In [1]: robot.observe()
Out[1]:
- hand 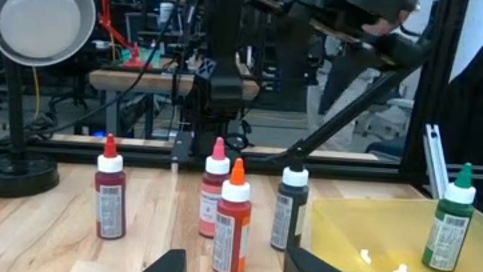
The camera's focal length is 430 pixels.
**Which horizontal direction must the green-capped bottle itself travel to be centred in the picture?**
Left

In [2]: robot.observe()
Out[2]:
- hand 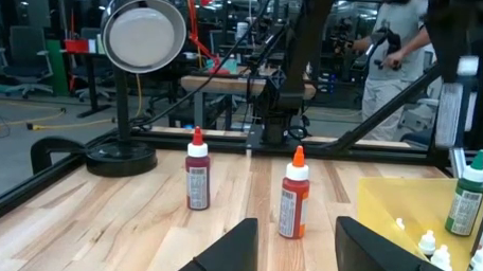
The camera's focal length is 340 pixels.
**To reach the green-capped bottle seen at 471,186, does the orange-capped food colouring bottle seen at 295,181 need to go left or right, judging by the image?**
Right

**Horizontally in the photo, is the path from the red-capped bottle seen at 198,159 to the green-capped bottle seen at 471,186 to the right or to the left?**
Right

